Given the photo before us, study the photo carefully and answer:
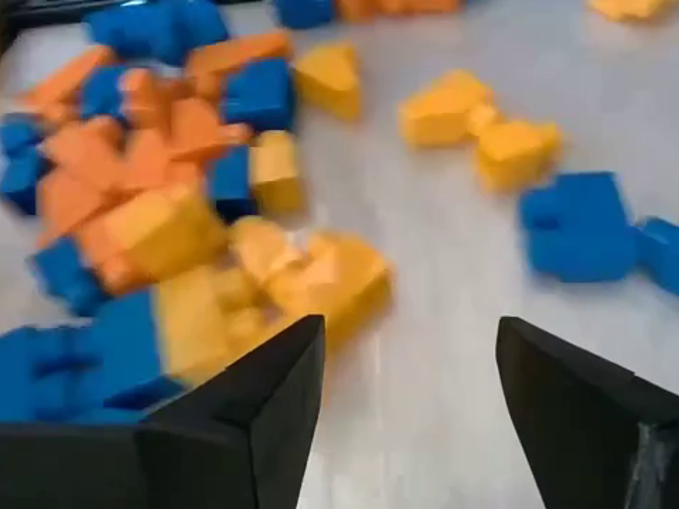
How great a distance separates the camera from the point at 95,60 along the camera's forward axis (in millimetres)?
447

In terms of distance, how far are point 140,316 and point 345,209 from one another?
0.155 m

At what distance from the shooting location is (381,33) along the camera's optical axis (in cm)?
44.9

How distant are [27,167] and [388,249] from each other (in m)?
0.298

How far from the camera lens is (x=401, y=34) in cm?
44.3

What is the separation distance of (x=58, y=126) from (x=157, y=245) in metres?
0.216

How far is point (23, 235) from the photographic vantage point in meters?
0.377

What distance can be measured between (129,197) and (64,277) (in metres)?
0.074

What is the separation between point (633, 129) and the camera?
337 millimetres

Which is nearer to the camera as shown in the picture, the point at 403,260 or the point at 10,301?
the point at 403,260

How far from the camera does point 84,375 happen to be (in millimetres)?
273

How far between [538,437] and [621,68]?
401mm

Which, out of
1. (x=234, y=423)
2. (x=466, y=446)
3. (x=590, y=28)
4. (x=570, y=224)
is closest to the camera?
(x=234, y=423)

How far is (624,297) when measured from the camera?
270mm

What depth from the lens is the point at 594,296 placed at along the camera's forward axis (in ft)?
0.899

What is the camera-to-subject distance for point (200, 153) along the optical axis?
0.356m

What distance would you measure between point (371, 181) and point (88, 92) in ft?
0.905

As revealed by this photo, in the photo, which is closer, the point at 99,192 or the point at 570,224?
the point at 570,224

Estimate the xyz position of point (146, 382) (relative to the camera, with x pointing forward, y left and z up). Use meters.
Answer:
(0.259, 0.108, -0.072)

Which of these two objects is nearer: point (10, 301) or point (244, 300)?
point (244, 300)

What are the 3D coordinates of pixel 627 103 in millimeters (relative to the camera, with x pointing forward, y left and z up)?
(351, -228, 119)

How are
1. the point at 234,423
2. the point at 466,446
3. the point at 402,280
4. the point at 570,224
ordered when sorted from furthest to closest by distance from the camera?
1. the point at 402,280
2. the point at 570,224
3. the point at 466,446
4. the point at 234,423

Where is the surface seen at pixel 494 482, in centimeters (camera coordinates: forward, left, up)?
(23.1, -8.0, -11.8)
